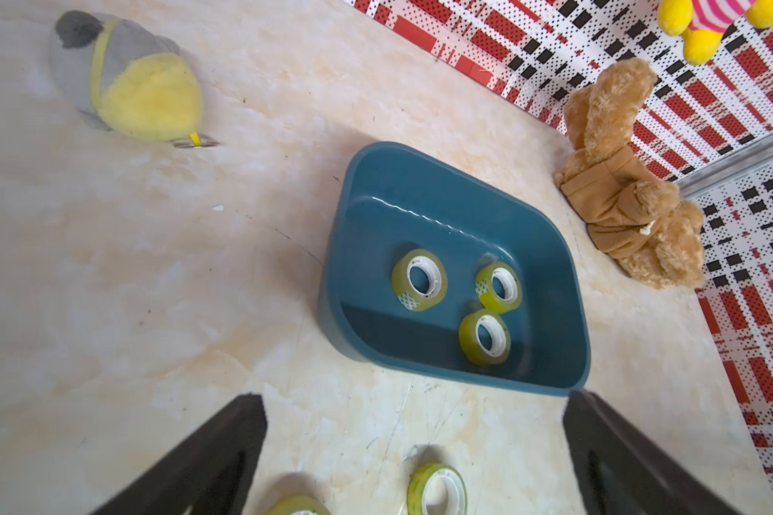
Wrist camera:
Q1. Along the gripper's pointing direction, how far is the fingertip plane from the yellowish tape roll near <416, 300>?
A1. 0.155 m in the pointing direction.

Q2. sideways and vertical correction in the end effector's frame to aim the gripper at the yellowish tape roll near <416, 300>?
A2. It's 0.003 m right and 0.088 m down.

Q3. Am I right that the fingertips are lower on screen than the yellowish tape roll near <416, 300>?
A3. Yes.

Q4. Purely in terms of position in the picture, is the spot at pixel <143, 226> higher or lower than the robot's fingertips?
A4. The spot at pixel <143, 226> is higher in the picture.

